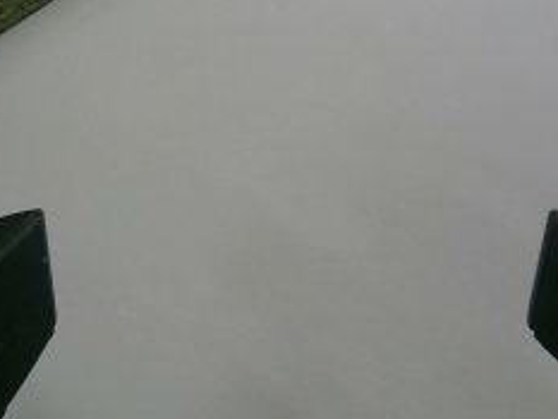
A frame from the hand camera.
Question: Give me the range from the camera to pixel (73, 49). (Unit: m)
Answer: Roughly 0.361 m.

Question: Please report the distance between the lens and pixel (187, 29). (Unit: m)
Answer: Roughly 0.353 m.

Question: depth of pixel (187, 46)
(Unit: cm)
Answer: Roughly 34.3 cm.

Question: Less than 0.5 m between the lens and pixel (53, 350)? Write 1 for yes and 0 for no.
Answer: 1

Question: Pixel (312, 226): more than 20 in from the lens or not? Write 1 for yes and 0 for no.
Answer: 0

